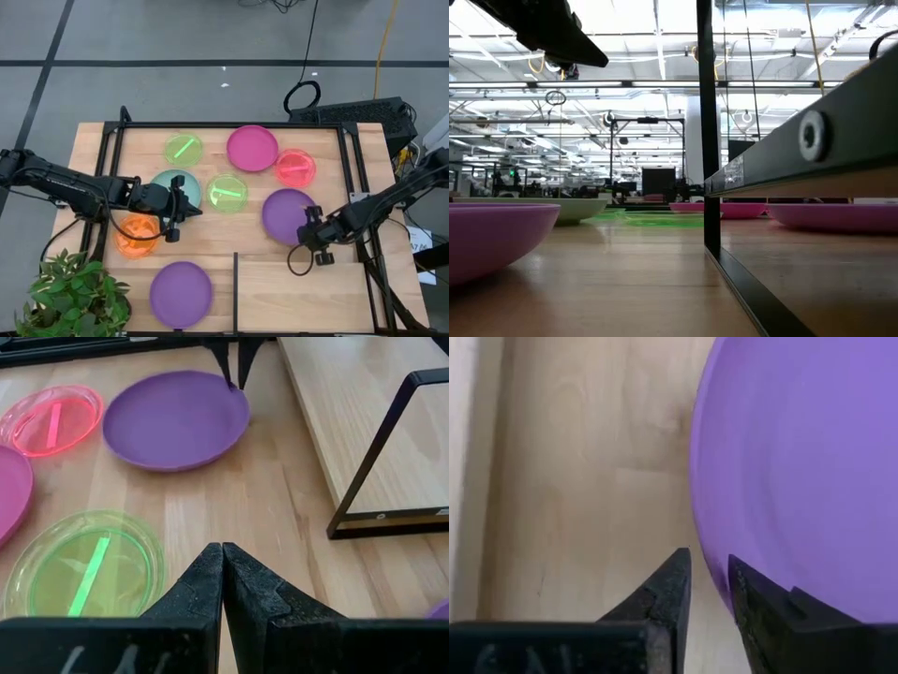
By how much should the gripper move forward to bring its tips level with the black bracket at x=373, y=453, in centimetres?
11.0 centimetres
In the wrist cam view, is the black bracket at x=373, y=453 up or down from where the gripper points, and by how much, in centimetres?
2.0 centimetres up
